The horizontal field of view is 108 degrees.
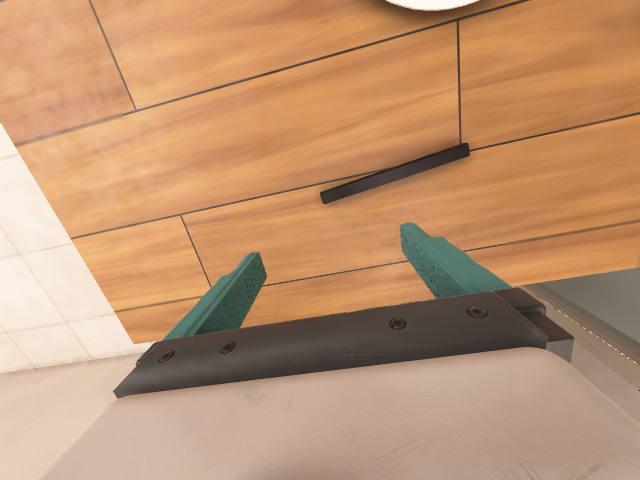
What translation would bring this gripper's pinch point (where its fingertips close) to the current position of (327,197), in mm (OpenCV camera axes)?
(2, -63, 108)

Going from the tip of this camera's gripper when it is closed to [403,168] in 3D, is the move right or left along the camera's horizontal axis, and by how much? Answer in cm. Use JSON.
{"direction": "right", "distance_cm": 9.1}

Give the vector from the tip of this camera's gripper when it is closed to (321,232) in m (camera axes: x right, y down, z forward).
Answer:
(-0.006, -0.020, 0.136)

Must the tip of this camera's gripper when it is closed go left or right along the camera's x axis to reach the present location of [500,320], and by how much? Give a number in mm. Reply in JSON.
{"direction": "right", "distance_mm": 37}

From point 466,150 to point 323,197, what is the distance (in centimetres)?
17.3

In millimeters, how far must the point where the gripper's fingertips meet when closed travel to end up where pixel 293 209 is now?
143

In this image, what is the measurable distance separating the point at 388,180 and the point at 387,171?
11 millimetres

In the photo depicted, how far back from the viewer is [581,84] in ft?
0.82

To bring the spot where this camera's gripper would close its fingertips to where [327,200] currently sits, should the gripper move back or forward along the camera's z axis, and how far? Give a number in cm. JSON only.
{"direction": "forward", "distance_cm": 10.9}

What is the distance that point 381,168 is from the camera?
0.29m

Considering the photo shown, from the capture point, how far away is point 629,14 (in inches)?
9.04

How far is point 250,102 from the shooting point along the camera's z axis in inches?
10.70

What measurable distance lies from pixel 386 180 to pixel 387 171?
0.034 ft

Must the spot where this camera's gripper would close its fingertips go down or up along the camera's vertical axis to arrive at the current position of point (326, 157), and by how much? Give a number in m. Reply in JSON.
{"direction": "up", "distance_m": 0.111}

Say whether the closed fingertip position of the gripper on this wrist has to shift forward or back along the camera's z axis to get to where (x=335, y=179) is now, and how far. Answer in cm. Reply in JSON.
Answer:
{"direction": "forward", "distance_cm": 11.1}

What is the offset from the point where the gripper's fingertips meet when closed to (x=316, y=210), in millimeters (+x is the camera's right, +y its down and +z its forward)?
(-12, -49, 126)

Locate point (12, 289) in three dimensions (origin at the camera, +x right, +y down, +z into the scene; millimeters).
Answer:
(-1776, 286, 1348)

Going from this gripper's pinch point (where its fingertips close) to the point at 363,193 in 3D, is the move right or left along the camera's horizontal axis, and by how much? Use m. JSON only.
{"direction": "right", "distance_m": 0.048}

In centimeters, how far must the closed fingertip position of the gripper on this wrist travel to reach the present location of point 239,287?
7.3

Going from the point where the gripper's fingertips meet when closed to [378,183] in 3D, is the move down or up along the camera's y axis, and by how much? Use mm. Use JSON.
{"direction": "up", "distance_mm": 79}
